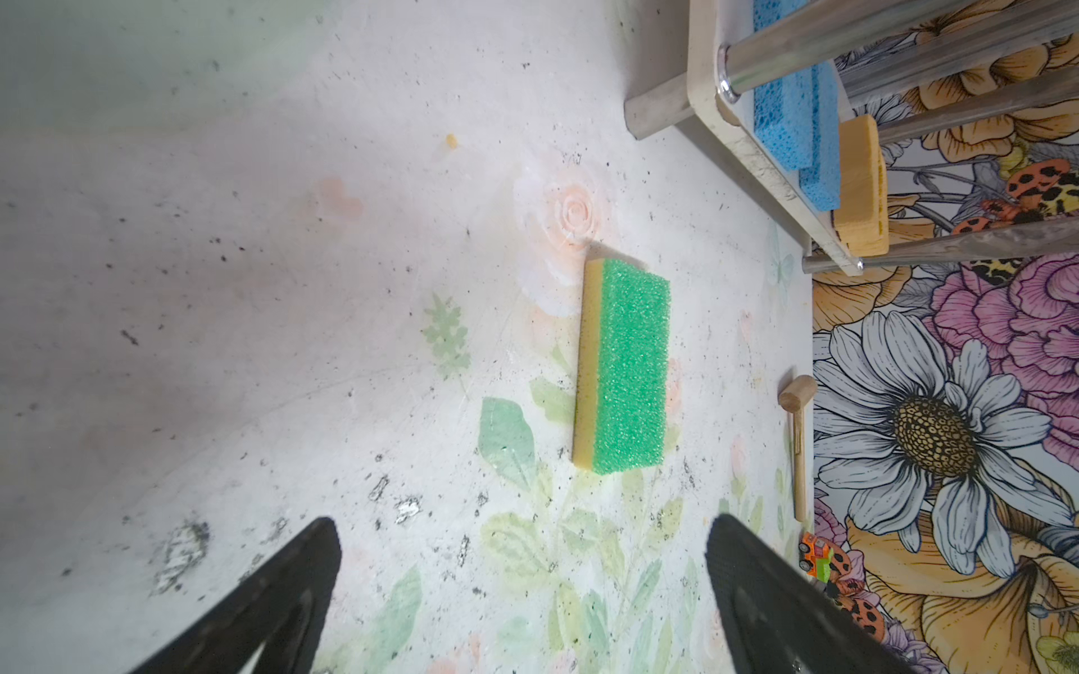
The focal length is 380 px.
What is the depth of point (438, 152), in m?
0.169
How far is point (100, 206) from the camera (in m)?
0.102
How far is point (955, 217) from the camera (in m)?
0.543
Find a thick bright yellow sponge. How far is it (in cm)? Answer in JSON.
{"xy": [620, 424], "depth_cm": 22.0}
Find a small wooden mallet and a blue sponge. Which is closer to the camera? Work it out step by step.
Small wooden mallet: at (799, 391), depth: about 47.2 cm
Blue sponge: at (818, 178), depth: about 31.5 cm
Depths: 31.5 < 47.2
Closer to the camera: blue sponge
